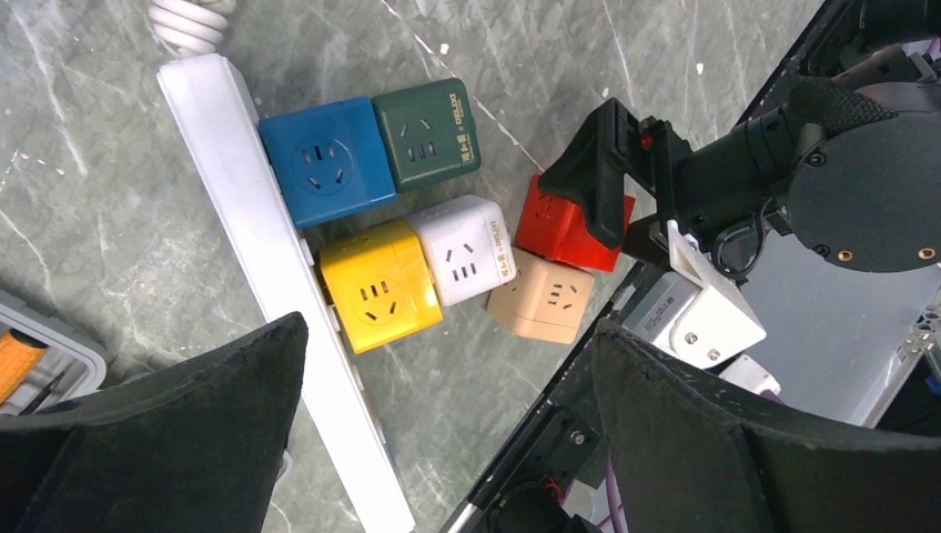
What's the distance to the long white power strip at [201, 80] from the camera position? Measure in meters. Leave out the unit.
Answer: 0.210
Depth to the red cube at [554, 235], please. Measure in meters. Leave out the unit.
Answer: 0.338
For a two-finger grasp, how wide is the green cube socket at [423, 113]? Measure in meters. Leave out the unit.
Answer: 0.055
Which one is closer to the lens, the tan cube plug at [537, 304] or the green cube socket at [423, 113], in this image?
Answer: green cube socket
Distance, the tan cube plug at [537, 304] to the red cube at [554, 235]? Measure in meters. Leave out the unit.
Answer: 0.050
